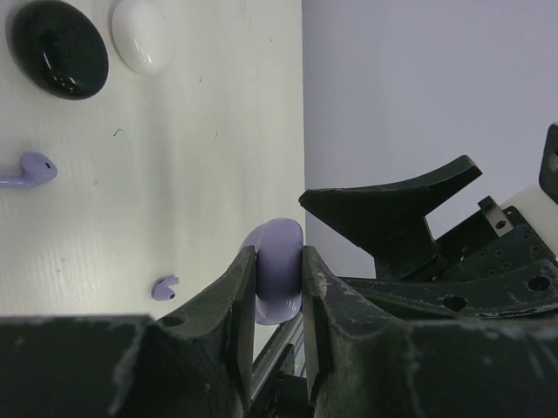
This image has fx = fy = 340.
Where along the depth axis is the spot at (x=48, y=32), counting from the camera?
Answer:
16 cm
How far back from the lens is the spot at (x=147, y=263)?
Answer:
26 cm
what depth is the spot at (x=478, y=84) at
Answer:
64 cm
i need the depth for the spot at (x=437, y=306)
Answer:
15 cm
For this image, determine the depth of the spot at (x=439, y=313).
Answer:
15 cm
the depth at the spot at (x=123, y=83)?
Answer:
23 cm
